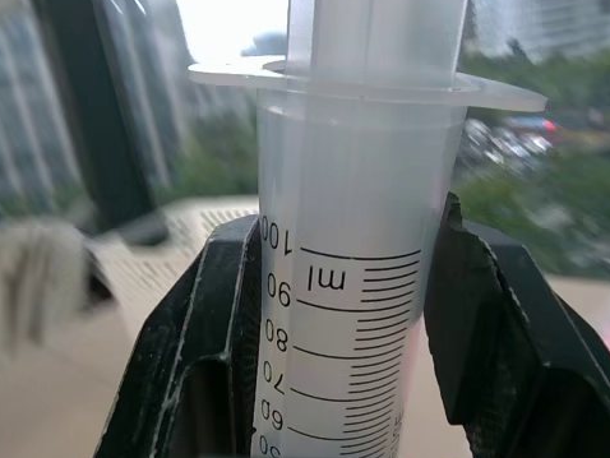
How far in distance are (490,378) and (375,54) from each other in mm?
49

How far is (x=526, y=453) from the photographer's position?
0.066 metres

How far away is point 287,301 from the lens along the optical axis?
0.290ft

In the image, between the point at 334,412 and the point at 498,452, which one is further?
the point at 334,412

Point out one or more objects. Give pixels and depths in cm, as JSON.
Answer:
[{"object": "scale-marked syringe", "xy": [354, 323], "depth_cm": 8.7}]

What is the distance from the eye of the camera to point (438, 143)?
0.255 ft

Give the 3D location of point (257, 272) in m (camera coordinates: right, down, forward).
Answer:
(-0.008, 0.007, 0.087)

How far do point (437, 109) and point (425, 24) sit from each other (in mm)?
13

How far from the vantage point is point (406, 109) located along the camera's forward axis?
0.073m

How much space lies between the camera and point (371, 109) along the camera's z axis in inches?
2.86

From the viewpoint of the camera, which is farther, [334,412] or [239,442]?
[334,412]

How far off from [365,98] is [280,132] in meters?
0.015

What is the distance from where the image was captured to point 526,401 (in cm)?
6.3

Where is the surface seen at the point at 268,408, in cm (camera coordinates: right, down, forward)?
(-0.7, 3.5, 9.9)

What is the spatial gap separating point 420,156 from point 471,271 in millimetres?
19

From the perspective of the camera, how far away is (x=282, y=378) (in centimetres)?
9.5

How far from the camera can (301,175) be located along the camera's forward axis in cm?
7.9
